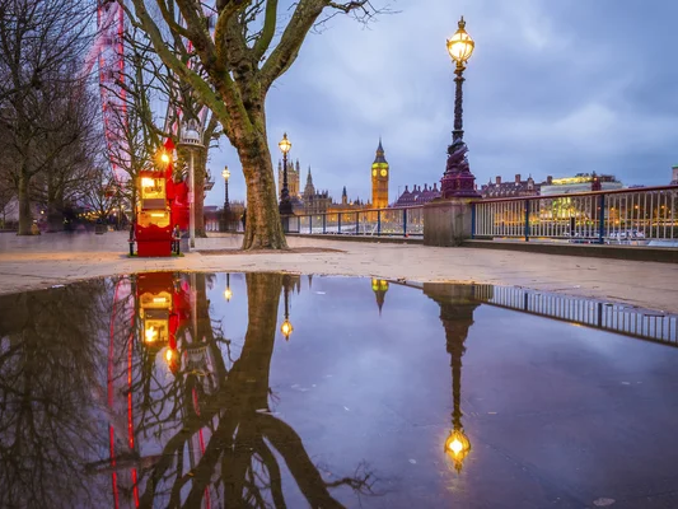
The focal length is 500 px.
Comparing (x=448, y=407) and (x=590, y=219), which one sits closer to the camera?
(x=448, y=407)

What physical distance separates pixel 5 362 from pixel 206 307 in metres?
2.17

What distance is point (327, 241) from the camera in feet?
83.0

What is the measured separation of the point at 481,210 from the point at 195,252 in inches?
373

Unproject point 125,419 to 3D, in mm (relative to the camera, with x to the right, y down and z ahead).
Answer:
(-979, 755, 2288)

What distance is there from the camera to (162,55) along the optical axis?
43.8ft

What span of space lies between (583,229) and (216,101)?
1060 centimetres

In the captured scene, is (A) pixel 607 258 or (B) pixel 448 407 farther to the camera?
(A) pixel 607 258

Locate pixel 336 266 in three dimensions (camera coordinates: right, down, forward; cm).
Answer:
(-5, 24, 969)

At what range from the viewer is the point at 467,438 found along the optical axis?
6.78 ft

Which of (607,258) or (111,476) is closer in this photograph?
(111,476)

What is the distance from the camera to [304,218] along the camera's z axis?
34.4m

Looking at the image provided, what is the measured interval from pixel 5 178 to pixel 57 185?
5.97 m

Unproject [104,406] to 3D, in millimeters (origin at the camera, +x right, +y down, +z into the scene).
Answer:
(-1149, 747, 2453)

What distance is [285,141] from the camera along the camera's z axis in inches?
1250

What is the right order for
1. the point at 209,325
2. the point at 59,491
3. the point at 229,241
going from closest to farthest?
the point at 59,491, the point at 209,325, the point at 229,241

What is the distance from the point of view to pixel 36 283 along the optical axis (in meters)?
7.18

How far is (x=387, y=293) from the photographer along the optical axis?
617 centimetres

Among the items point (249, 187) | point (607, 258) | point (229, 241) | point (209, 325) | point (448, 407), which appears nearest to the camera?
point (448, 407)

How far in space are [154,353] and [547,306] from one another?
389 cm

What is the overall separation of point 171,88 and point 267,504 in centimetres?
2783

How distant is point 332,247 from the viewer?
1726 centimetres

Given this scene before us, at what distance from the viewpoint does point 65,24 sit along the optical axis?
1531cm
